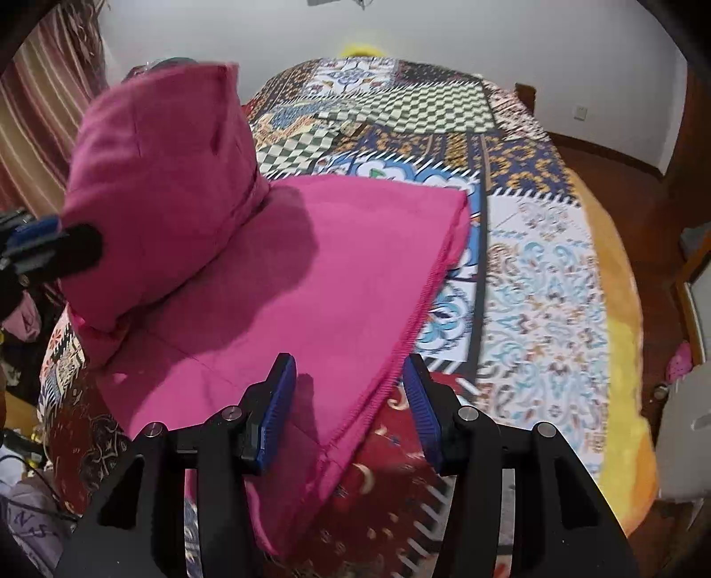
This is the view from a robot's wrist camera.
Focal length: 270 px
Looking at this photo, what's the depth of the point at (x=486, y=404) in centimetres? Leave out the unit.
12.4
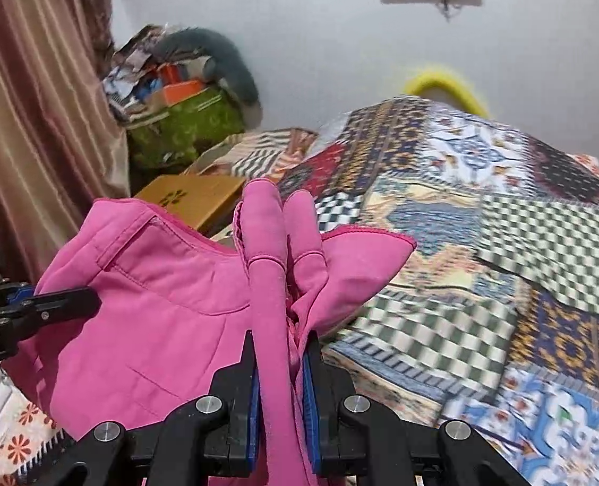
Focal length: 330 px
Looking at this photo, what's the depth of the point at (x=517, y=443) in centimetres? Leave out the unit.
17.3
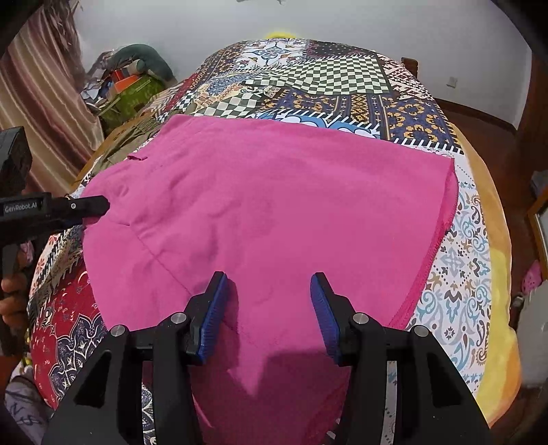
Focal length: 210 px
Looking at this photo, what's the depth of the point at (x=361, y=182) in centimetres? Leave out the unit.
14.3
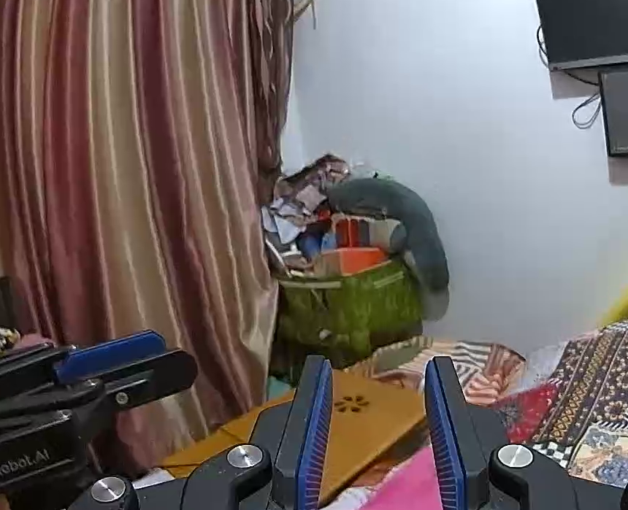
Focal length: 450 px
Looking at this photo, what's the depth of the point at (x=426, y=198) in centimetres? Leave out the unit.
185.1
